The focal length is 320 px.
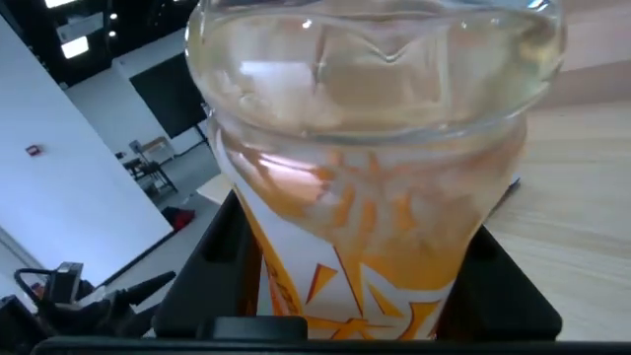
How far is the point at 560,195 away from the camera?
1.089ft

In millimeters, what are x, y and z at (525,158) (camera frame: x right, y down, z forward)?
(269, -23, 409)

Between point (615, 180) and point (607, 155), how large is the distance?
0.047m

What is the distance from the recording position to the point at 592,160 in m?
0.351

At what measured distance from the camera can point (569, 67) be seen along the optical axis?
0.549m

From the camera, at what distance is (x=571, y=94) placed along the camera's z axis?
479mm

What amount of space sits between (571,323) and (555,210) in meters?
0.125

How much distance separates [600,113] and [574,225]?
0.685 feet

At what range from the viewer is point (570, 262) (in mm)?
270

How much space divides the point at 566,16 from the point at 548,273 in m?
0.468

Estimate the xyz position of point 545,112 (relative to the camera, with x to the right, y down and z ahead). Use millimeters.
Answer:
(341, -94, 474)

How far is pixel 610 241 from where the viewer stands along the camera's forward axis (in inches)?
10.54

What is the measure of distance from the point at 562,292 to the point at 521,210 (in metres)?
0.105

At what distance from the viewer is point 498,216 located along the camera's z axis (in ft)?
1.154

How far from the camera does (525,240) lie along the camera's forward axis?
310 millimetres

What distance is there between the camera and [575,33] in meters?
0.521

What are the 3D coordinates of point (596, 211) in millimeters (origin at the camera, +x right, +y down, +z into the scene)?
(260, 32, 296)
